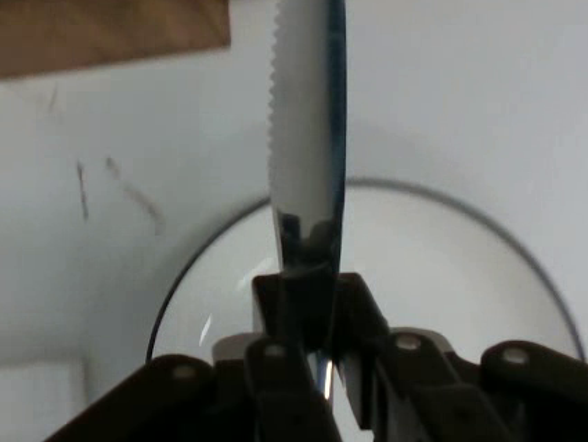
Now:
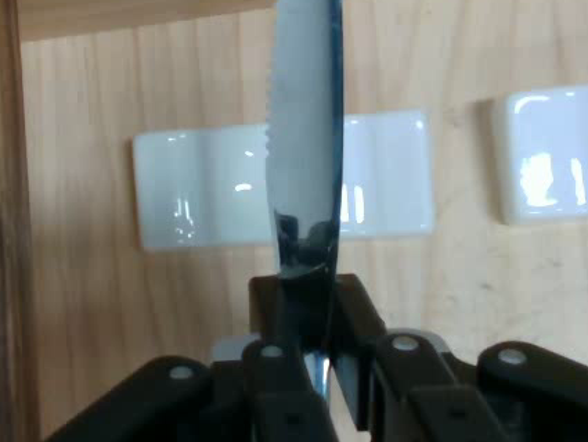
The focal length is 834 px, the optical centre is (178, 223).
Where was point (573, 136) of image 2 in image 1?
out of view
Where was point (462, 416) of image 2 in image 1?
on the gripper
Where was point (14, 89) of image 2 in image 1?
out of view
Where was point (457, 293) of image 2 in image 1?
out of view
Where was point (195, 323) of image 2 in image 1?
out of view
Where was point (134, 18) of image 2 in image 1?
out of view
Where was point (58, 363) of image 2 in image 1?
out of view
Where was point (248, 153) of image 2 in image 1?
out of view
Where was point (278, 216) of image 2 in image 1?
moved
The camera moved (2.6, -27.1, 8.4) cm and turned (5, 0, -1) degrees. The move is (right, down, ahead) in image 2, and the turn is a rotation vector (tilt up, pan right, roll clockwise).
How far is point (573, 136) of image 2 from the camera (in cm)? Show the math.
Same point in image 1: out of view, so can't triangulate
Depth by eye ≈ 27.6 cm
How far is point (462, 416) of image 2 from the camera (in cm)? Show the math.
Same point in image 1: it moves with the camera, so can't triangulate
Depth by eye ≈ 11.6 cm
